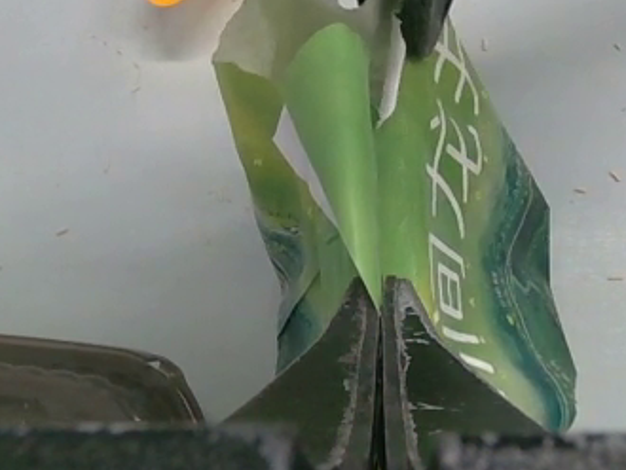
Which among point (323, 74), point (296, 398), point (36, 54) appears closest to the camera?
point (296, 398)

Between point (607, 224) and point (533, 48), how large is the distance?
0.406 feet

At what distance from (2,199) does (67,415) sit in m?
0.20

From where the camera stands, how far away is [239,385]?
0.44 meters

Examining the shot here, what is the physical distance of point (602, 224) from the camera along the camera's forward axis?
412 mm

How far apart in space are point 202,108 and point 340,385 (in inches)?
16.84

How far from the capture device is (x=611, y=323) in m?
0.40

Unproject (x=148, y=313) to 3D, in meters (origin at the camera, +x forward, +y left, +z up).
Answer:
(0.469, 0.098, -0.048)

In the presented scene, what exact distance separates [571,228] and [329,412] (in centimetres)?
36.1

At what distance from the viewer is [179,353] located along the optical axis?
0.46 meters

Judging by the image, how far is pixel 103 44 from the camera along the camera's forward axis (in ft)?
1.78

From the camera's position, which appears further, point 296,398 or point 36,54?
point 36,54

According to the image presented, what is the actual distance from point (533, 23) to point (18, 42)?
373mm

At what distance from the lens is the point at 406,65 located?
22.9cm

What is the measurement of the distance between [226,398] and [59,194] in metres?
0.18

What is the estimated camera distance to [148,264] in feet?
1.57

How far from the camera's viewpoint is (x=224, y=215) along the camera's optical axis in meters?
0.47

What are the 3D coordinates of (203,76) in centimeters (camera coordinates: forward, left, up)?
(51.0, 7.3, 10.7)

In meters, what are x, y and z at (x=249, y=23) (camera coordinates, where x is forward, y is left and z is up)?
(0.234, 0.020, 0.066)

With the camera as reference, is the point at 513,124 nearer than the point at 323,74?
No

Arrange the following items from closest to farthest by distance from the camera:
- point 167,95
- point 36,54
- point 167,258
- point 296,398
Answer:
point 296,398 → point 167,258 → point 167,95 → point 36,54

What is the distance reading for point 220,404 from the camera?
44.2cm
